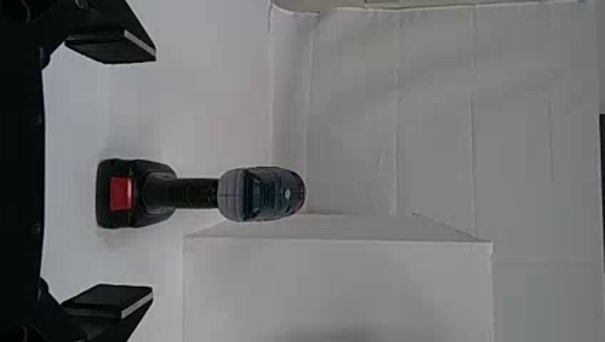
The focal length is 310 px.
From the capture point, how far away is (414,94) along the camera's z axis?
978 mm

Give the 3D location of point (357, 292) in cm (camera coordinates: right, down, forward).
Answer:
(7.2, 15.5, 39.7)

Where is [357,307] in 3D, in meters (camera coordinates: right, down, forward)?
(0.072, 0.173, 0.396)

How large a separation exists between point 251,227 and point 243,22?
495mm

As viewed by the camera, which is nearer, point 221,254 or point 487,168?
point 221,254

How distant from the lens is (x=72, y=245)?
247 millimetres

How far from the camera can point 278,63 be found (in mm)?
1017

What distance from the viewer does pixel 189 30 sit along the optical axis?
448mm

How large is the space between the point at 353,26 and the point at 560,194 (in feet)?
2.706

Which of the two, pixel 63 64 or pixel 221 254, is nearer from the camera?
pixel 63 64

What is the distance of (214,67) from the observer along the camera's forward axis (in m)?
0.542

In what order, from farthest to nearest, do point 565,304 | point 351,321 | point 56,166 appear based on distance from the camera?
point 565,304, point 351,321, point 56,166

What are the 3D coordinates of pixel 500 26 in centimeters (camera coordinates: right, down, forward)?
(62.6, -46.4, 96.2)

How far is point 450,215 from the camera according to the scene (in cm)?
94.8

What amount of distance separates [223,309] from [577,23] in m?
1.264

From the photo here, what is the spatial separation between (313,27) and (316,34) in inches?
1.06

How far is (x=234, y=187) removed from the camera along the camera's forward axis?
9.19 inches

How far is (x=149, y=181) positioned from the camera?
0.914ft

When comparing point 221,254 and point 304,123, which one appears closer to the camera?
point 221,254

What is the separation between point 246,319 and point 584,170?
1073mm

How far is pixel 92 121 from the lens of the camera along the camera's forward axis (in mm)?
268

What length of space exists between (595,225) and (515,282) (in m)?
0.288

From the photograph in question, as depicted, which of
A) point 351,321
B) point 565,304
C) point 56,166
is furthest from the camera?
point 565,304
